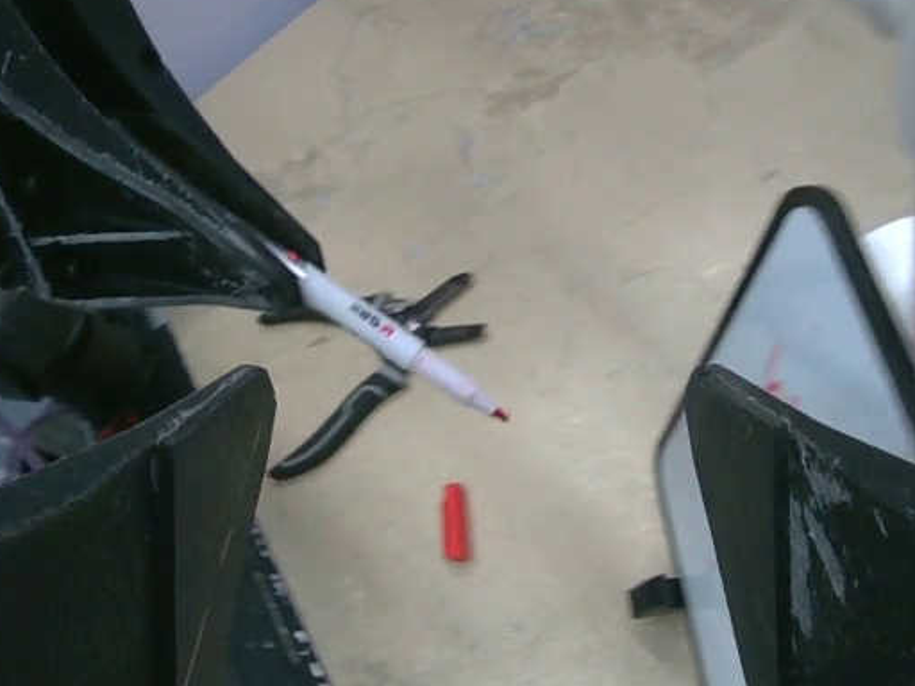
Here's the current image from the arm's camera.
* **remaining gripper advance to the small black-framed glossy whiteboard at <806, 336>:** 58 millimetres
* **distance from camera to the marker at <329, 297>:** 230 millimetres
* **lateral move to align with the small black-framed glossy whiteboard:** 91 millimetres to the right
